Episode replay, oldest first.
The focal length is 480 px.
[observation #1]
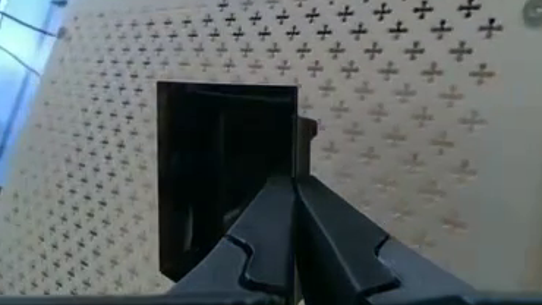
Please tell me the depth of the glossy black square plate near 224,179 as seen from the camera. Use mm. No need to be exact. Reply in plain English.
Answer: The distance from the camera to the glossy black square plate near 224,179 comes out to 123 mm.
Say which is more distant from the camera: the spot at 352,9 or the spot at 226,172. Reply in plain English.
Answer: Measured from the camera, the farther of the spot at 352,9 and the spot at 226,172 is the spot at 352,9.
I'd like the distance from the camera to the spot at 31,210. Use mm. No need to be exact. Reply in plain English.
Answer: Along the camera's viewing axis, the spot at 31,210 is 283 mm out.
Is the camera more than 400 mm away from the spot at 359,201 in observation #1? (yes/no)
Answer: No.
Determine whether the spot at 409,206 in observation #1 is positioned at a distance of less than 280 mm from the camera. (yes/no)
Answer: Yes.
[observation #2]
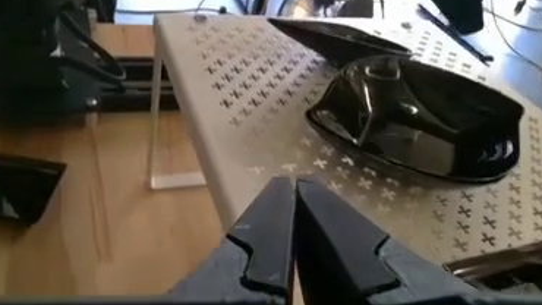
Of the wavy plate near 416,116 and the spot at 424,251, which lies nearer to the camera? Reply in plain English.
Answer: The nearer to the camera, of the wavy plate near 416,116 and the spot at 424,251, is the spot at 424,251.
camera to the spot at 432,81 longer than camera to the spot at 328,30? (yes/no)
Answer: No.
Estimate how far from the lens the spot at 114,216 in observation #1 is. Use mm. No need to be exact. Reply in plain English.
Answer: The z-distance from the camera to the spot at 114,216 in observation #1 is 233 mm.
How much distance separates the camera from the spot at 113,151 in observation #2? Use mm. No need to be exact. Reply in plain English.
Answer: The spot at 113,151 in observation #2 is at a depth of 418 mm.
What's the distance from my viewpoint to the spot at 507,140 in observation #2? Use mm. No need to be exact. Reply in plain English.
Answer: The distance from the camera to the spot at 507,140 in observation #2 is 228 mm.
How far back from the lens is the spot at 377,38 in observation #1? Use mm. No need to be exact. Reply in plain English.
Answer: As far as I can tell, the spot at 377,38 in observation #1 is 167 mm from the camera.
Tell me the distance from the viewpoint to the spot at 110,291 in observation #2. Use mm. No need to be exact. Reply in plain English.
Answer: The range from the camera to the spot at 110,291 in observation #2 is 320 mm.
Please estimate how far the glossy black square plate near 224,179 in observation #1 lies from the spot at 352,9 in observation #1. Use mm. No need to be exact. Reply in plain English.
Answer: Between the glossy black square plate near 224,179 in observation #1 and the spot at 352,9 in observation #1, the distance is 91 mm.
